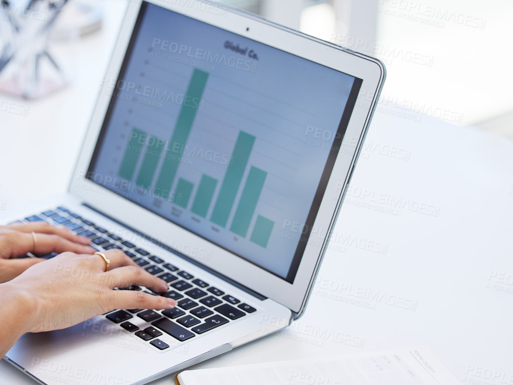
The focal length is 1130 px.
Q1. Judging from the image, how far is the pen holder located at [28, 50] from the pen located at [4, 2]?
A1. 2.7 inches

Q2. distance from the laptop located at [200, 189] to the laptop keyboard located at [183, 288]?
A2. 3.6 inches

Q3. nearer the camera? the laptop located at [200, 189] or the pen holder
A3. The laptop

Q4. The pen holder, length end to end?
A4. 4.3 inches

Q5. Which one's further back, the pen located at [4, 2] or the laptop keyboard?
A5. The pen

